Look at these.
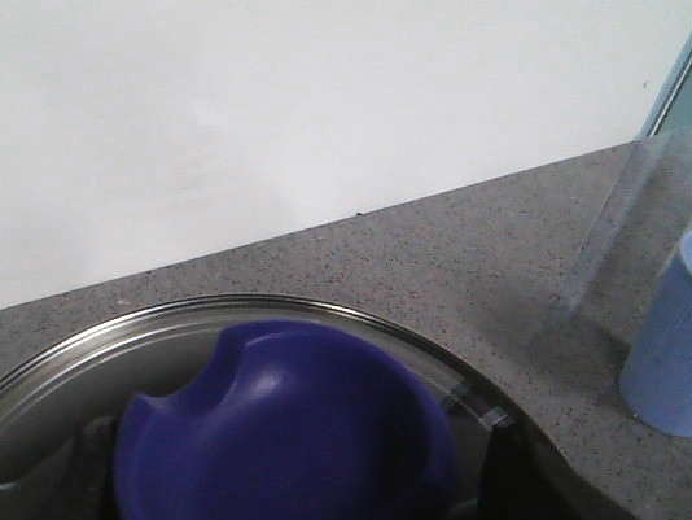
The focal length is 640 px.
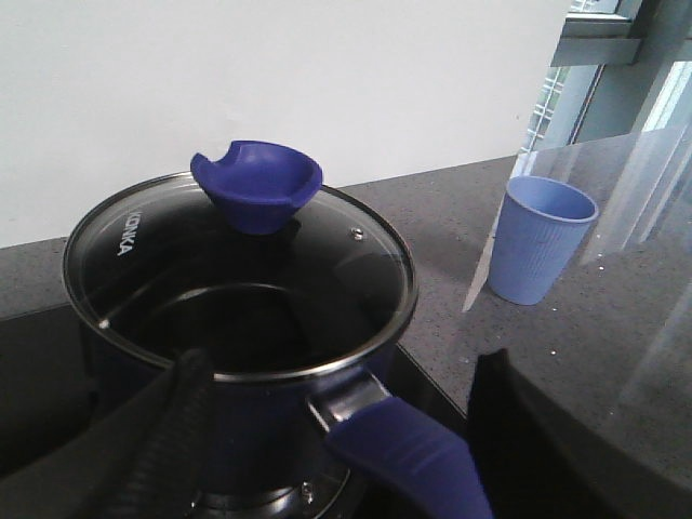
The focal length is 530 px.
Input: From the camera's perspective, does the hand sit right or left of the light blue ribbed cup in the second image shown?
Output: left
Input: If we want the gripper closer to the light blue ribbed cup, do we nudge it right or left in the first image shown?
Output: right
